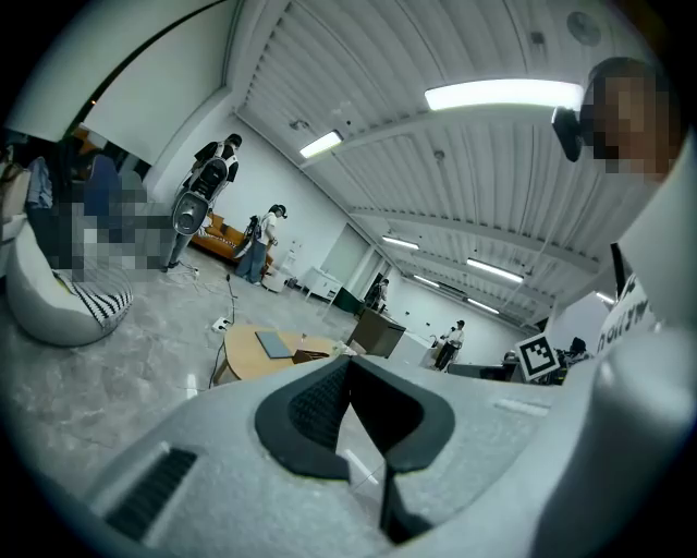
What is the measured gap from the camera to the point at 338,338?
9.248ft

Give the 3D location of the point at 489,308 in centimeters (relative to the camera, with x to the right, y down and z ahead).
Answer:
(475.4, 117.1, 454.9)

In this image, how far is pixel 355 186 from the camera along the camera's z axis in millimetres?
3584

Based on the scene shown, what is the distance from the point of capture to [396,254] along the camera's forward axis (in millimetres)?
5788

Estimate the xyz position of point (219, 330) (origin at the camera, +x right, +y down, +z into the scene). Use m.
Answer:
(-1.168, 0.505, 1.210)

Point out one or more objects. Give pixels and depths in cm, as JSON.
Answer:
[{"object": "table", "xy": [245, 352], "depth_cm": 65.3}]

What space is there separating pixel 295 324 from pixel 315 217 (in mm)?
3073

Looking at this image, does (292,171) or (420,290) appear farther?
(420,290)

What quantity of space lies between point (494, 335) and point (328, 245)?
642.7 cm

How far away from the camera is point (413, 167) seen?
2.16 m

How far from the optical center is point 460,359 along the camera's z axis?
15.428 ft

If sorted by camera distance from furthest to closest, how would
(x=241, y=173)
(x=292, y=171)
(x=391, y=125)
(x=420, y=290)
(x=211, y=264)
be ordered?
(x=420, y=290), (x=292, y=171), (x=241, y=173), (x=211, y=264), (x=391, y=125)

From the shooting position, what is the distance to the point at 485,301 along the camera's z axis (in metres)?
4.61

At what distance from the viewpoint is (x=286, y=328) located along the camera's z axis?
6.954ft

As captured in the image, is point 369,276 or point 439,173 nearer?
point 439,173

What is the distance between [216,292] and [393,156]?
316.1 cm

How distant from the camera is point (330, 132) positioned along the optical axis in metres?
1.80

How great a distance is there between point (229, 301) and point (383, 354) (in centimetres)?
251.1
